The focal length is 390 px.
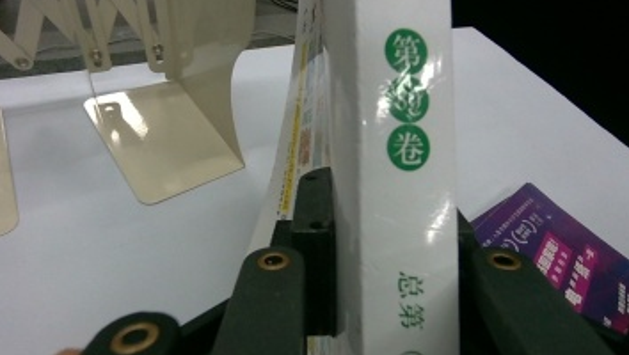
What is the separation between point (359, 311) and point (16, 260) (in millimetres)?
262

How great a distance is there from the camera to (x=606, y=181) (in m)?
0.402

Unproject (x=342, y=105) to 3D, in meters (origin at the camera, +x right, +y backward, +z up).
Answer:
(0.006, -0.077, 0.014)

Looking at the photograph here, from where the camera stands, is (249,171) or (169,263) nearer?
(169,263)

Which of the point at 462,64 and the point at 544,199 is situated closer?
the point at 544,199

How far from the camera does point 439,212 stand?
2.72 inches

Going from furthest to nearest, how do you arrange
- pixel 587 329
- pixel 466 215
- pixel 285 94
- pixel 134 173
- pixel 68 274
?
pixel 285 94 → pixel 466 215 → pixel 134 173 → pixel 68 274 → pixel 587 329

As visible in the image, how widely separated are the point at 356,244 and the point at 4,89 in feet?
1.304

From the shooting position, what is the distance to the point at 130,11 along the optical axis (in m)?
0.320

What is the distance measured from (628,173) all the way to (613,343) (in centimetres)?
47.3

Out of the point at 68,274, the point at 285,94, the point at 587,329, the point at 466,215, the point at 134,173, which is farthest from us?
the point at 285,94

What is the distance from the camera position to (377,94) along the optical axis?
0.068 meters

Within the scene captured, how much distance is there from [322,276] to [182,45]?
1.036 feet

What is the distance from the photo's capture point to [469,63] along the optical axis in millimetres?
528

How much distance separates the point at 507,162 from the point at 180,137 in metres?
0.323

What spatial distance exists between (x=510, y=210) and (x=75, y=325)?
32.4 centimetres

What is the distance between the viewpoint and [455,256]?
0.069 m

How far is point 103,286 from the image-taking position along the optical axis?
0.797 feet

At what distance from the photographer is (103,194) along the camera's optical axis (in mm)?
288

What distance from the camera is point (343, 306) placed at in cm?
7.9

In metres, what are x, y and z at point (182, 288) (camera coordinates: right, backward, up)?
(-0.084, -0.250, -0.071)

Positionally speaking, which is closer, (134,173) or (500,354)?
(500,354)

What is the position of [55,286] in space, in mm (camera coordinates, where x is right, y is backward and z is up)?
(-155, -239, -66)
